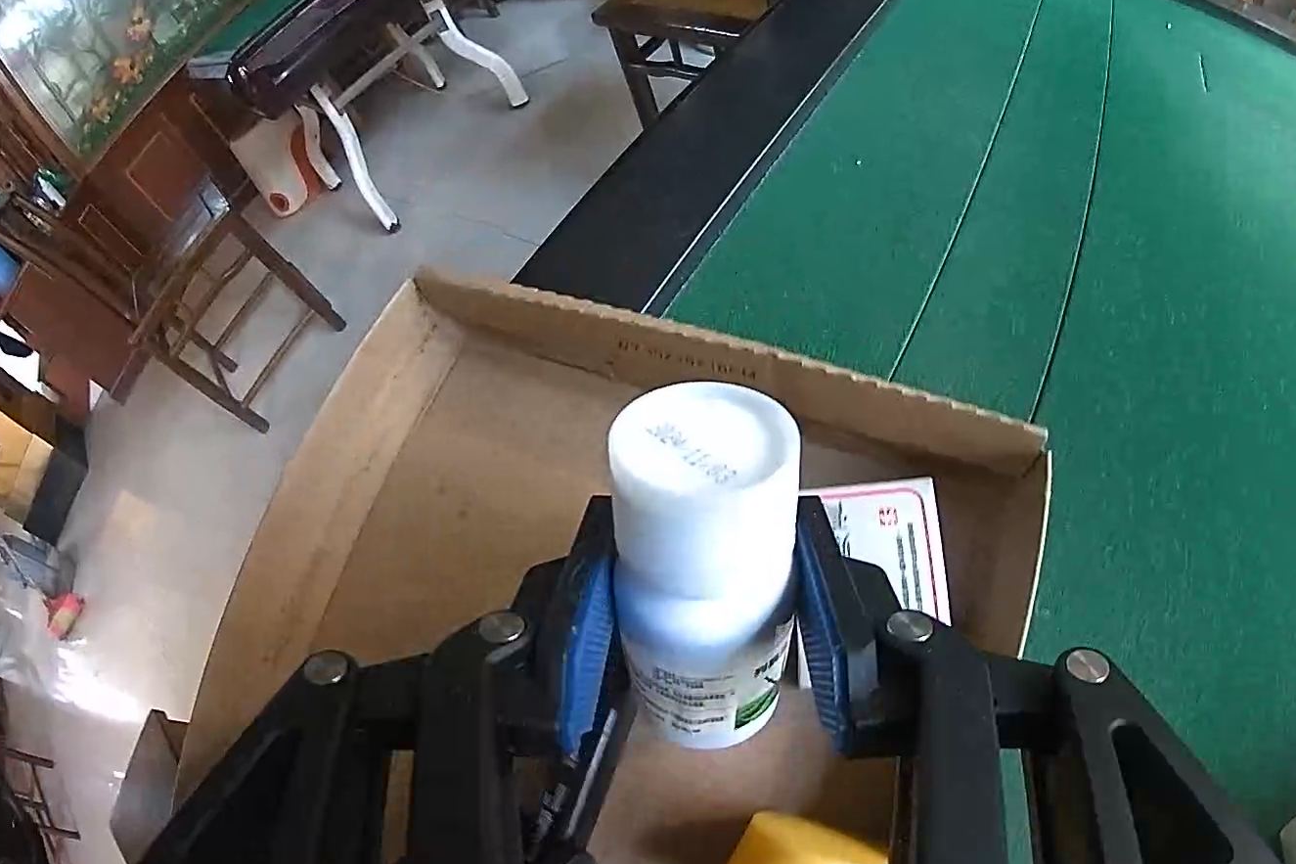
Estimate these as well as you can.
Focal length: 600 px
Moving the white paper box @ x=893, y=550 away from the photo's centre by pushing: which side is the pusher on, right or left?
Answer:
Left
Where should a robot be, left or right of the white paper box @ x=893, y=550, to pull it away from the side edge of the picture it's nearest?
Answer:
Left
